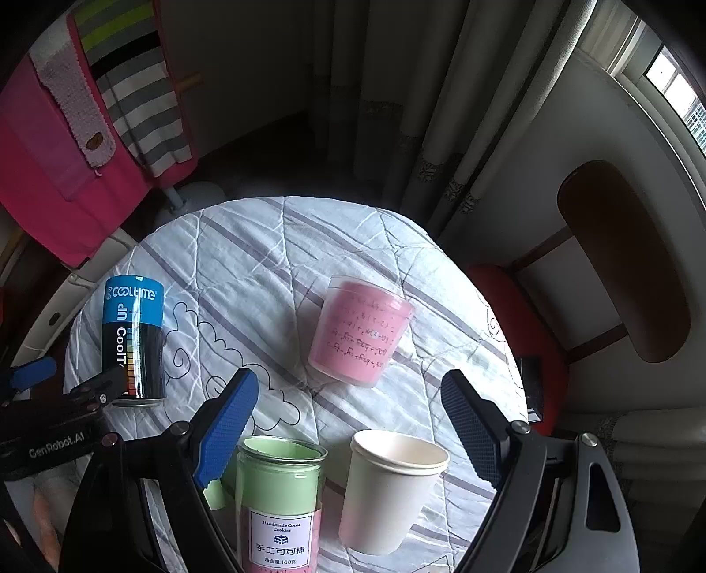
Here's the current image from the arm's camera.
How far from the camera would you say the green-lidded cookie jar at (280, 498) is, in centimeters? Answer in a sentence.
Seen from the camera, the green-lidded cookie jar at (280, 498) lies at a depth of 13.9 cm.
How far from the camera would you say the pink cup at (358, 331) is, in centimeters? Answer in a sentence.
Seen from the camera, the pink cup at (358, 331) lies at a depth of 18.0 cm.
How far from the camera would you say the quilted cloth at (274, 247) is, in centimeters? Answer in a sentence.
Seen from the camera, the quilted cloth at (274, 247) lies at a depth of 25.0 cm.
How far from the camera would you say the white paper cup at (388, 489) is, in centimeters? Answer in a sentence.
Seen from the camera, the white paper cup at (388, 489) lies at a depth of 14.2 cm.
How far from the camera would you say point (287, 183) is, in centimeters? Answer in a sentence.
Seen from the camera, point (287, 183) lies at a depth of 106.7 cm.
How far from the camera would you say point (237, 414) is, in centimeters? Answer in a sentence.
Seen from the camera, point (237, 414) lies at a depth of 9.4 cm.
